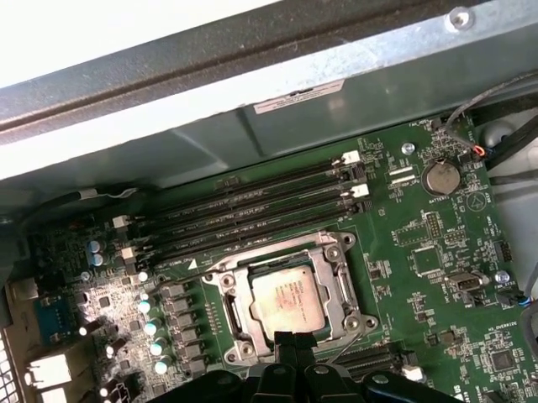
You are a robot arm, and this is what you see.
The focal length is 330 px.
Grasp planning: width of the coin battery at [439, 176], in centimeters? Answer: About 2.3 cm across.
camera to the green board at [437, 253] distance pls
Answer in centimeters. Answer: It's about 21.1 cm away.
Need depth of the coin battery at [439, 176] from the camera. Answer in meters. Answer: It's roughly 0.205 m from the lens.
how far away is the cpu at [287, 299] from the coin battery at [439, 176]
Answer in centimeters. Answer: Looks like 12.1 cm.
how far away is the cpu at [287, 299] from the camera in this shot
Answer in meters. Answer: About 0.209 m.
